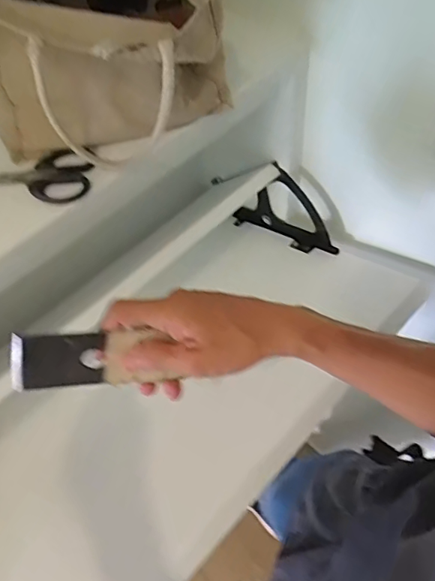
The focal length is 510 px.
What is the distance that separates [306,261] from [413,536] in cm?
40.0

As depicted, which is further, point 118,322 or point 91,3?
point 91,3

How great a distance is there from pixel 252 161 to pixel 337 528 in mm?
411

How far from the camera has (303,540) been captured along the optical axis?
1.682 ft

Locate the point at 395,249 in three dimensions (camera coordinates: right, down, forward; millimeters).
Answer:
(218, -52, 623)

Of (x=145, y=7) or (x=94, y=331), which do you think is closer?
(x=94, y=331)

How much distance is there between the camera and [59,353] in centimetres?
38.4

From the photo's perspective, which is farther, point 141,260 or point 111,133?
point 141,260

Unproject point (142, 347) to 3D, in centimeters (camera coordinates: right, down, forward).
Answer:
(-5.8, 4.2, 39.6)

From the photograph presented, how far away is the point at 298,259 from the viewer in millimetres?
693

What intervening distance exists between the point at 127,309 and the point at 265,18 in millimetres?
340

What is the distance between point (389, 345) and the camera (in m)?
0.39

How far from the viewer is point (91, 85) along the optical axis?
379mm

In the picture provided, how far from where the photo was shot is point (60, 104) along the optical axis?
39.3cm

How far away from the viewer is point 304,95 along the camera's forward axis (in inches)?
20.59

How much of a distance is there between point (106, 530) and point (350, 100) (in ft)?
1.55

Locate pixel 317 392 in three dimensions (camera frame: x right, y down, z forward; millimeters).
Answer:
(102, 101, 541)

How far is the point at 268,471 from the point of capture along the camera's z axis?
1.688 ft

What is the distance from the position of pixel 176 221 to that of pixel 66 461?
35.0 centimetres

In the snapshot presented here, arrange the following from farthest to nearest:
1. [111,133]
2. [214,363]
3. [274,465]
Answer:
[274,465] → [111,133] → [214,363]

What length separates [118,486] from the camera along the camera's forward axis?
531mm

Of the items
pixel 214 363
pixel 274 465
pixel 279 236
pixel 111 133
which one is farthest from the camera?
pixel 279 236

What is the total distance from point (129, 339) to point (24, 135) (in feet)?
0.66
